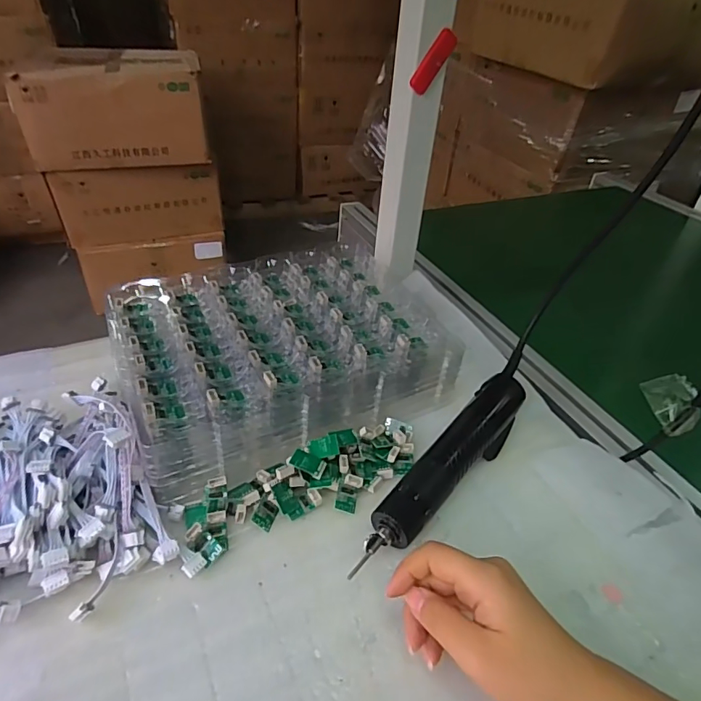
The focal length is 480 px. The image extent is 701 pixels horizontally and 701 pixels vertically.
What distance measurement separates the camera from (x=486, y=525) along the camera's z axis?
365 millimetres

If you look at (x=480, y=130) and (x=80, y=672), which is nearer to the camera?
(x=80, y=672)

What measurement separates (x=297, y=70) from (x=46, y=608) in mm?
2762

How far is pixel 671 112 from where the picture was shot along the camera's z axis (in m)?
1.608

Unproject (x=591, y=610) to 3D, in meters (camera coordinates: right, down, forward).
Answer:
(0.161, 0.174, 0.319)

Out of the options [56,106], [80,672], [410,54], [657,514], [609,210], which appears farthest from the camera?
[56,106]

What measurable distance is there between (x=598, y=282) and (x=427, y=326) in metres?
0.956

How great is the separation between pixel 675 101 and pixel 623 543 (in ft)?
5.748

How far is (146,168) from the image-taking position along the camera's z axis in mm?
1730

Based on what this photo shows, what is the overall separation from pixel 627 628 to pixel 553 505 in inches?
3.61

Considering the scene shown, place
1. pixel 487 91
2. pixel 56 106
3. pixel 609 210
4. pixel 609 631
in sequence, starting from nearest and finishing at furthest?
pixel 609 631
pixel 609 210
pixel 56 106
pixel 487 91

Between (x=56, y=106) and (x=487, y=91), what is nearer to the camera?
(x=56, y=106)

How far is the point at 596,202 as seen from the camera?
1.125m

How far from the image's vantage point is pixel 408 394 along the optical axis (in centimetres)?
43.0

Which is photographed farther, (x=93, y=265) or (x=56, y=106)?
(x=93, y=265)

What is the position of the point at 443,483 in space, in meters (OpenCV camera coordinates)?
(0.070, 0.100, 0.356)

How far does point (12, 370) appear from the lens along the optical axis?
0.463 meters

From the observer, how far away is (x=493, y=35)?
166.2cm

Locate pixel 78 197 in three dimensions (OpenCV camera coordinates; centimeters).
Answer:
(-97.7, -54.9, 171.0)

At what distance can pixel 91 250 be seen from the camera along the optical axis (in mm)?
1820

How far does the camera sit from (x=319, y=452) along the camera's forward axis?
14.85 inches

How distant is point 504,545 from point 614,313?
40.87 inches

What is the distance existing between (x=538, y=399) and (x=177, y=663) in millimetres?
373
